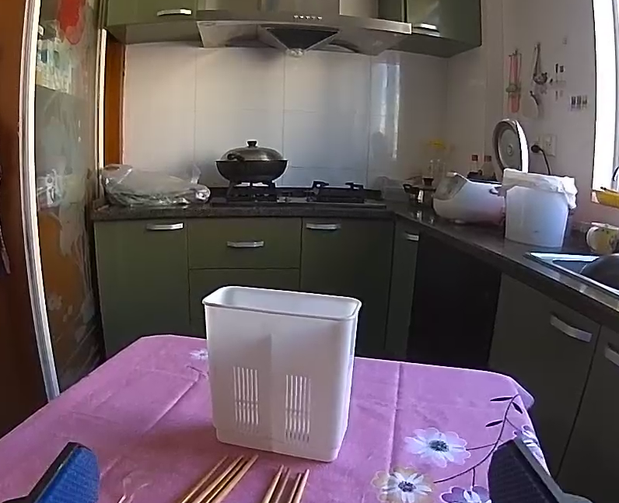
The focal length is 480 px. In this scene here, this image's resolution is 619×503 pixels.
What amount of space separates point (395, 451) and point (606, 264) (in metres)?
0.86

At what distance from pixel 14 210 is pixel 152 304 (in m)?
0.83

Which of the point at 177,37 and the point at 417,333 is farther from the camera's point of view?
the point at 177,37

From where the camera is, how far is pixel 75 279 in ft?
5.62

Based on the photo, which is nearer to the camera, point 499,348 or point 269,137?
point 499,348

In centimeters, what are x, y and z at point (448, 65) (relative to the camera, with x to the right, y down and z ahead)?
(77.8, -106.2, 248.8)

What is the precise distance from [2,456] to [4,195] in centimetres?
113.5

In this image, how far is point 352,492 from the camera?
0.40 metres

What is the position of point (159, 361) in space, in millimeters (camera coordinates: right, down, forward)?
(-223, 159, 673)

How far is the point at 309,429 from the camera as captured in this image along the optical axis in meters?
0.44

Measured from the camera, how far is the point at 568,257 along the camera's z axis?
1176 mm

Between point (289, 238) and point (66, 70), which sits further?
point (289, 238)

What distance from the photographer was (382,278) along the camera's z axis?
6.857 ft

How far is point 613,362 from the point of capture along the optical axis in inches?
28.70

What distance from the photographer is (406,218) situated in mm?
1892

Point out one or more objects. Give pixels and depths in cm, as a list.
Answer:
- white holder [281,373]: 43.6 cm

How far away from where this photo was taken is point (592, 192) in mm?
1519

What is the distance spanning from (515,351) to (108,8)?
2.08 metres
